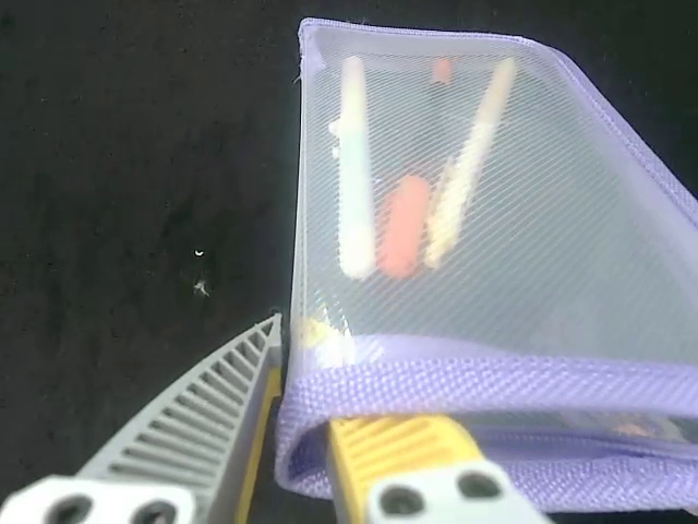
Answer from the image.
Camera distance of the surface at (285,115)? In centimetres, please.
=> About 25.7 cm.
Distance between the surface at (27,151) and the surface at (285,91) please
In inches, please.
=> They're about 5.4 in apart.
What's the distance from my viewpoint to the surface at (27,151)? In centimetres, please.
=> Estimated at 26.0 cm.
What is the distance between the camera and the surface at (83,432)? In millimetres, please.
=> 239 mm from the camera.
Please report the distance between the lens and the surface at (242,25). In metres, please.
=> I'd say 0.268 m.
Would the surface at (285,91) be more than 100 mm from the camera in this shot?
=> yes
